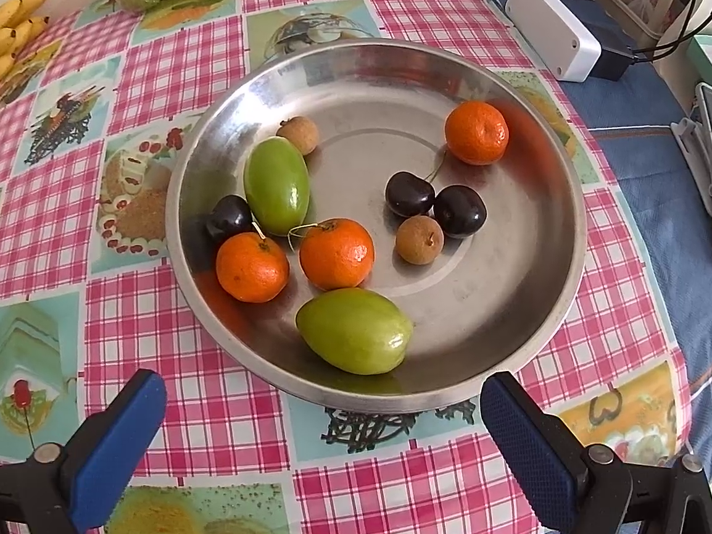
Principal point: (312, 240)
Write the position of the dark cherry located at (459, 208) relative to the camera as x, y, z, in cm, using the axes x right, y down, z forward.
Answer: 7.4, -2.7, 19.1
